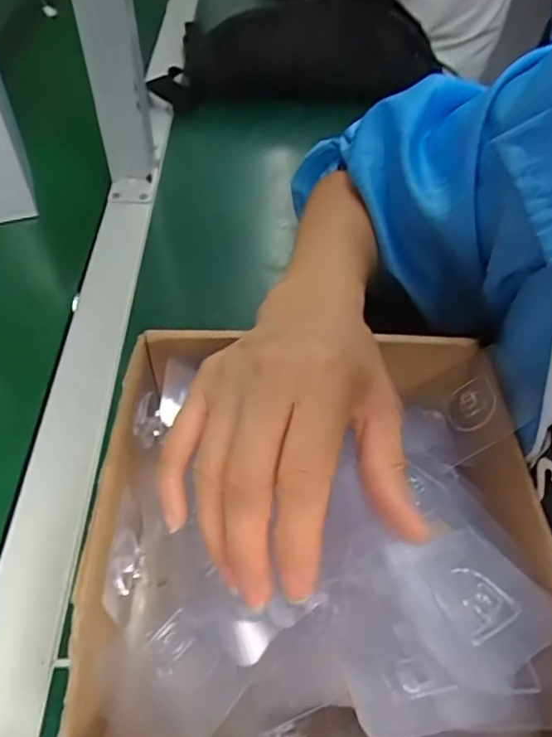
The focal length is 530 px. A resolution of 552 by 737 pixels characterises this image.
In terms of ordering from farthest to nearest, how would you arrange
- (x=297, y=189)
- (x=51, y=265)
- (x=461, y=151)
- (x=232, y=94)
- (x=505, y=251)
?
(x=232, y=94)
(x=51, y=265)
(x=297, y=189)
(x=461, y=151)
(x=505, y=251)

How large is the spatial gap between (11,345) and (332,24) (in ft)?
1.732

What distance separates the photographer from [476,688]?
8.11 inches

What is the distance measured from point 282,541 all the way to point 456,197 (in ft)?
0.713

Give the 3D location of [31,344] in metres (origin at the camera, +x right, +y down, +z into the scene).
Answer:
(-0.285, -0.028, 0.607)

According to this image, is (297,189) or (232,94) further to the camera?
(232,94)

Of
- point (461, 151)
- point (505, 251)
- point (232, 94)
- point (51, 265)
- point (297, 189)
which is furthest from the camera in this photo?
point (232, 94)

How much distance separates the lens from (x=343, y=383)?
0.644ft

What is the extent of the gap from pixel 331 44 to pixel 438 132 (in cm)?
39.3

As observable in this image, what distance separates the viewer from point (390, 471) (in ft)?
0.694

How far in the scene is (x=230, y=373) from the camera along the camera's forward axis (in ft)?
0.687

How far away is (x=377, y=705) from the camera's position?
0.212 m

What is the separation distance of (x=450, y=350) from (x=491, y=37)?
3.012ft

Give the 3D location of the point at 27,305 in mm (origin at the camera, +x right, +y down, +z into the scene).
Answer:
(-270, -68, 567)

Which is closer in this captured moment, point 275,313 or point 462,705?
point 462,705

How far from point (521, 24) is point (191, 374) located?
127.2 centimetres

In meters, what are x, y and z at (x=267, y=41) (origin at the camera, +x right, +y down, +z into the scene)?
(-0.011, -0.370, 0.616)

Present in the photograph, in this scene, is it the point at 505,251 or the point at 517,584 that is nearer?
the point at 517,584

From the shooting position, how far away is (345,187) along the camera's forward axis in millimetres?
369

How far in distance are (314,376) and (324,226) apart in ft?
0.620

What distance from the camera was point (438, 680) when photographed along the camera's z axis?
0.212 m

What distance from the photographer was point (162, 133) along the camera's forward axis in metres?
0.619

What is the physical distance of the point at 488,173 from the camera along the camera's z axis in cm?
29.1
